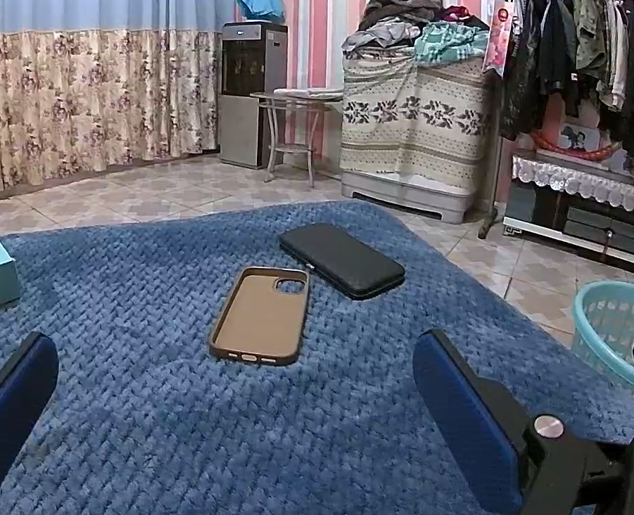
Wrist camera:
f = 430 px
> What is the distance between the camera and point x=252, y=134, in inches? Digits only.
112.6
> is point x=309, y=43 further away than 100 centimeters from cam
yes
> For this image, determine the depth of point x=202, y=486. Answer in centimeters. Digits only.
23.0
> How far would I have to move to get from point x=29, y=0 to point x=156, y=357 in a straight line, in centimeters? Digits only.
242.0
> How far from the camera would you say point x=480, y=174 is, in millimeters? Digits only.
2188
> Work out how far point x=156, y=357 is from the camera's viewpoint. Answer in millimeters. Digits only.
331
